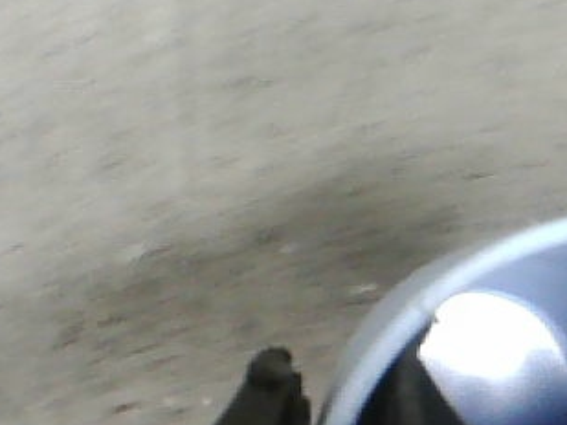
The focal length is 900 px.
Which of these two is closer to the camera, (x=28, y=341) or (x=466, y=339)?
(x=466, y=339)

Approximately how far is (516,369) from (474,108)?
94 millimetres

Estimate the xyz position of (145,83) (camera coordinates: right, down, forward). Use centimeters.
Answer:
(-3.9, -3.7, 25.9)

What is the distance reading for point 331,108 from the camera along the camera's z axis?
0.26 m

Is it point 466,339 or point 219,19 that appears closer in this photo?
point 466,339

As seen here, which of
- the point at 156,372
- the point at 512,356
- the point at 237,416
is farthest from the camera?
the point at 156,372

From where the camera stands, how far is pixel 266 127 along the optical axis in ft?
0.84

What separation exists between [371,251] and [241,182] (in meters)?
0.04

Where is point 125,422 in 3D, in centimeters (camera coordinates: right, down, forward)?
(-4.1, 5.5, 24.2)

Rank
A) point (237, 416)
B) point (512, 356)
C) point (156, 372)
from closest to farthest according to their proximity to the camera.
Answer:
point (237, 416) < point (512, 356) < point (156, 372)

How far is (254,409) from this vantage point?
0.10 m

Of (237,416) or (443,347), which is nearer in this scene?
(237,416)

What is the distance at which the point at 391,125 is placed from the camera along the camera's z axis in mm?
258

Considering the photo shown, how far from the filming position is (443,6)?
266 mm

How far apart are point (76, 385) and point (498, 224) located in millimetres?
124

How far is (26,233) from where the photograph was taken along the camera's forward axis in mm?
250

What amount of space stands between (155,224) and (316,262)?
0.150ft

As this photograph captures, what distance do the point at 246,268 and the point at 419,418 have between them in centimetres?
15.3

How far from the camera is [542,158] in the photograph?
0.26 meters

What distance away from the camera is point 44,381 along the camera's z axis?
0.24 metres

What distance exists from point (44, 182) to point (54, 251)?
2.0cm

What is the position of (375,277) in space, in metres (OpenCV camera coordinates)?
(0.026, 0.018, 0.250)

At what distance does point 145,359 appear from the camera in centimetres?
24.5
